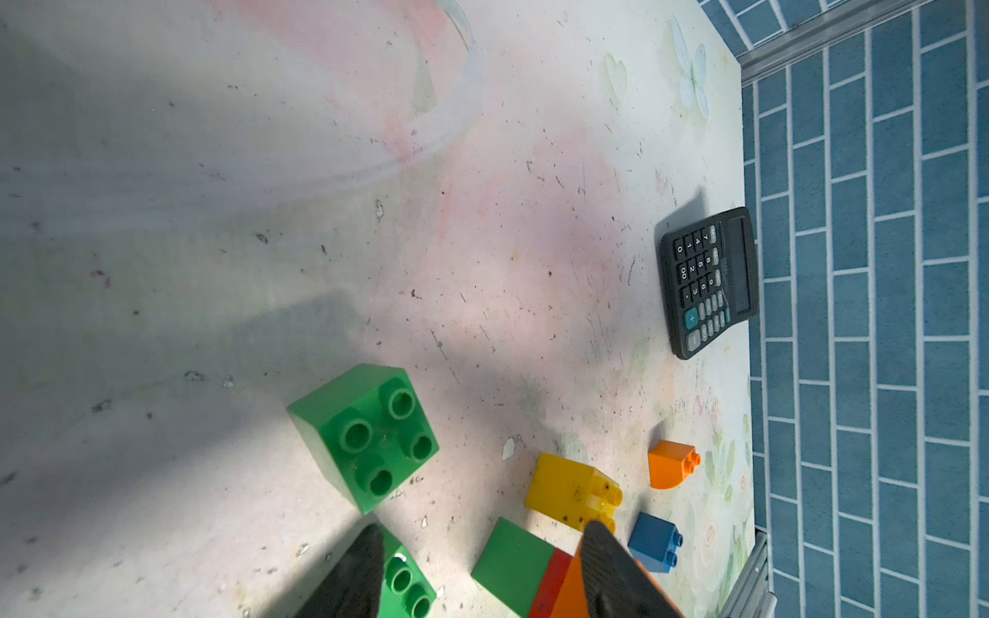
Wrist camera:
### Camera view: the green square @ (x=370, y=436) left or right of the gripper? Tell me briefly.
Hmm, left.

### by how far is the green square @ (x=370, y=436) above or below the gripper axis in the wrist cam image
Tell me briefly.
1.5 centimeters up relative to the gripper axis.

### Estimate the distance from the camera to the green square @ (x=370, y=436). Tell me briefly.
10.3 centimeters from the camera.

